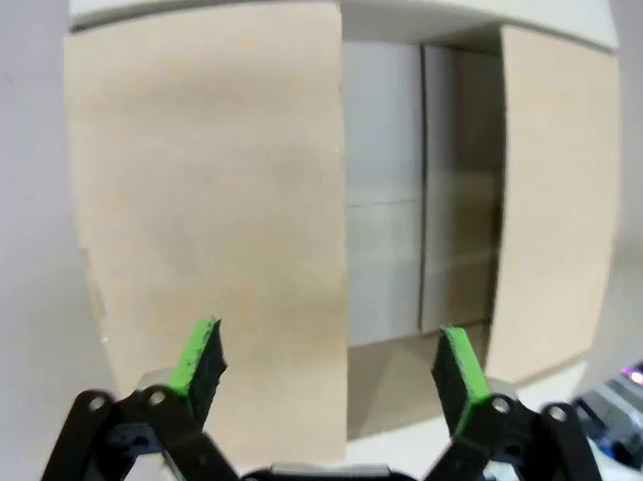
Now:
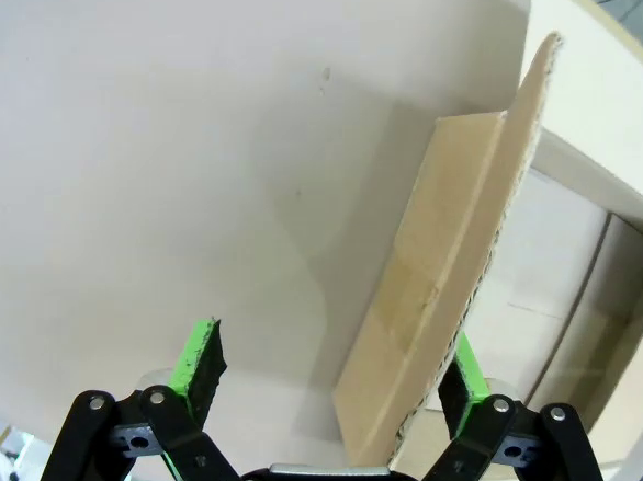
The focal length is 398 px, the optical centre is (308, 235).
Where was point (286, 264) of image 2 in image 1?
[49, 264]
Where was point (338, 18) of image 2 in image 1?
[1, 23]
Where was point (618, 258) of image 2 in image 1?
[465, 96]
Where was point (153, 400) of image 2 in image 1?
on the gripper
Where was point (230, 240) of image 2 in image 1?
[1, 263]
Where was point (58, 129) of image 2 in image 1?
out of view
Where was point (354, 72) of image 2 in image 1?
[27, 61]
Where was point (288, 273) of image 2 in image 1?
[55, 272]
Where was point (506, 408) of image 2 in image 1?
on the gripper
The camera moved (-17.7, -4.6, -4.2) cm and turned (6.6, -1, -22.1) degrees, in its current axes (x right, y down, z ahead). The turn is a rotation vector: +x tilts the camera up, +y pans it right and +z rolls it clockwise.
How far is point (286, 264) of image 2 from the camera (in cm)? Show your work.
In image 1: (49, 264)
Lens distortion: too large to triangulate
Depth by eye ~ 30.7 cm
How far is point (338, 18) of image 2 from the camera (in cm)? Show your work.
In image 1: (1, 23)
Lens distortion: too large to triangulate
Depth by eye ~ 27.0 cm
